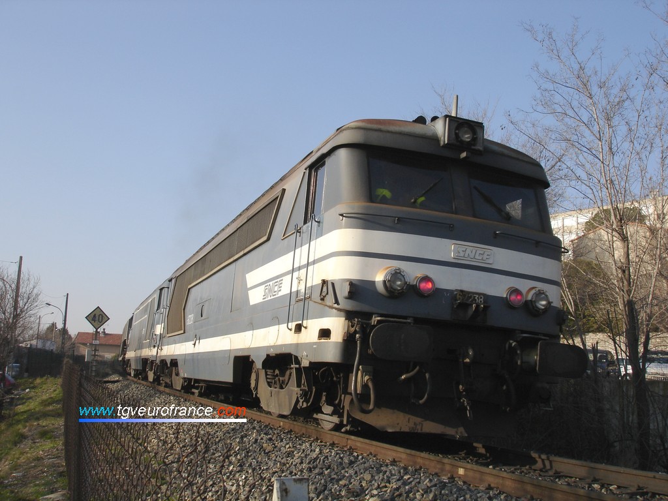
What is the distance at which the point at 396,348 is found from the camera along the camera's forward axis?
5.61 metres

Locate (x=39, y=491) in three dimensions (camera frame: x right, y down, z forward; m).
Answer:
(-3.81, 3.11, 7.69)

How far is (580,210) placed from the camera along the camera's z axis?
11125 mm

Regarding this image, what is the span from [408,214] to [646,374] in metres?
6.09

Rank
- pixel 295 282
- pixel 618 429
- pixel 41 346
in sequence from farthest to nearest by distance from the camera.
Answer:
pixel 41 346 → pixel 618 429 → pixel 295 282

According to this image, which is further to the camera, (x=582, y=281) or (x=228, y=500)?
(x=582, y=281)

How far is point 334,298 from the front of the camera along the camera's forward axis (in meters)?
5.90

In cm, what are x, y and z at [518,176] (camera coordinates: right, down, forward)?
(224, -90, 725)

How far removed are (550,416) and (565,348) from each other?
11.6ft

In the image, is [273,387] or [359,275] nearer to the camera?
[359,275]

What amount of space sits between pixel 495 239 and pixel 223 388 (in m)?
7.71

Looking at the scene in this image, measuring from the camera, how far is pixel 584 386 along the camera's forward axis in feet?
30.3

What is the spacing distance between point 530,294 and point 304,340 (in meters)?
2.54

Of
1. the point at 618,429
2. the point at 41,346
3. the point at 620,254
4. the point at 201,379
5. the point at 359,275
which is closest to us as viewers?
the point at 359,275

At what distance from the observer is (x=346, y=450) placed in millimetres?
6070

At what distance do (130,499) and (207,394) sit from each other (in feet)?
34.1

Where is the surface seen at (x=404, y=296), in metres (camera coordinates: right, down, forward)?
(0.70, 0.46, 5.96)

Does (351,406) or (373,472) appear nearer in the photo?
(373,472)

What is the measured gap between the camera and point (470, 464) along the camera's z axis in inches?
200

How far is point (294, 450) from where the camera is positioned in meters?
6.24

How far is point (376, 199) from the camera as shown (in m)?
6.37

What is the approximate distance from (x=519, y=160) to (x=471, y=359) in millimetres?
2630

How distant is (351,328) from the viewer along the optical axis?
581 cm
